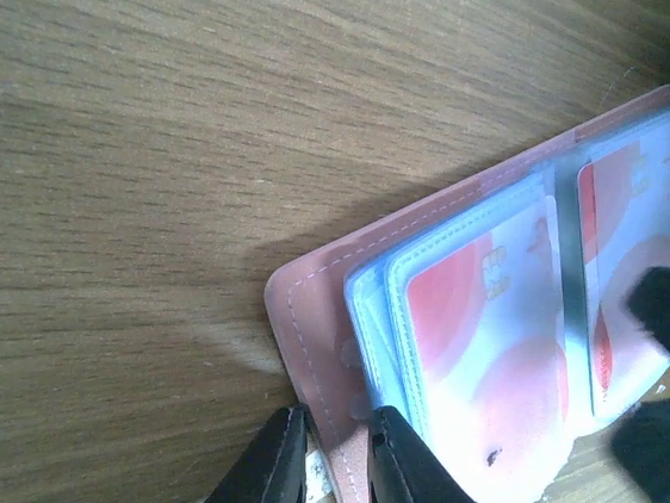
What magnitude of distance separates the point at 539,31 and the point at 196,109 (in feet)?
0.30

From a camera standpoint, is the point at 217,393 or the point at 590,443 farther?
the point at 590,443

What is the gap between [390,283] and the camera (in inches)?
3.46

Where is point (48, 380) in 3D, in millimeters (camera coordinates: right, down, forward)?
(-44, 20, 70)

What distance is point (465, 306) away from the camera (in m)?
0.10

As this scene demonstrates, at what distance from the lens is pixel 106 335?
0.243ft

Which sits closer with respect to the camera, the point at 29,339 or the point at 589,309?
the point at 29,339

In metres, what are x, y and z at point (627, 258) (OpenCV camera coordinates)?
(0.088, 0.002, 0.140)

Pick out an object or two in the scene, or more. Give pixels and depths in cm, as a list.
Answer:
- card holder [312, 323]: 9.1 cm

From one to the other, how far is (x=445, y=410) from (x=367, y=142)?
6.0 cm

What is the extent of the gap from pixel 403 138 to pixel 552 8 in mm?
59

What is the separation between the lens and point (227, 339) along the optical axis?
0.09m

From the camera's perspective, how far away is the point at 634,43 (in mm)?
144

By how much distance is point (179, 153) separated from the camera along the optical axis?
3.00 inches

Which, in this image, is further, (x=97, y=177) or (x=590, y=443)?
(x=590, y=443)

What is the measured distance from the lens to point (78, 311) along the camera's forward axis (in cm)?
7.1

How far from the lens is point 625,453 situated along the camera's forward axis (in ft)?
0.27

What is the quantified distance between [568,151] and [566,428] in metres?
0.08
